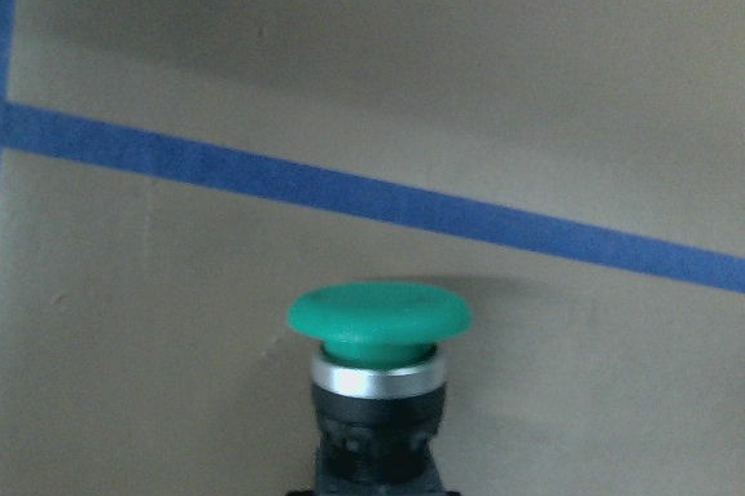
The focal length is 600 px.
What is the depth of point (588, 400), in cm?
17.3
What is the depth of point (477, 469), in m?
0.17
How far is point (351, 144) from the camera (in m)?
0.15
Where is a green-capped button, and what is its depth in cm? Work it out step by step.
Location: (380, 325)
Opposite edges: (289, 325), (468, 325)
Size in the image = 468 - 289 = 179 px
True size ~ 4.1 cm
Depth = focal length * true size / size in the image = 600 * 4.1 / 179 = 13.7 cm
